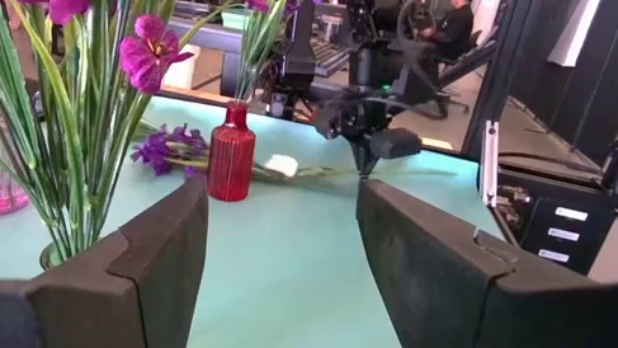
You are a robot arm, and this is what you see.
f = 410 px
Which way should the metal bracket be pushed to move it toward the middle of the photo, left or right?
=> left
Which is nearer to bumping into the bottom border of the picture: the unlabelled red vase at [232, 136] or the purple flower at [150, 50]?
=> the unlabelled red vase
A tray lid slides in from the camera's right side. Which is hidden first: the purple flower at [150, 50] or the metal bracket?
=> the metal bracket
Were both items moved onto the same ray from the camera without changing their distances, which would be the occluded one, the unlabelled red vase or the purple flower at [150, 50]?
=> the unlabelled red vase
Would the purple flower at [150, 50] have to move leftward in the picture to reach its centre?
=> no
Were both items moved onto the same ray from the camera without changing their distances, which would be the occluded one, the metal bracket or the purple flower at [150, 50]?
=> the metal bracket
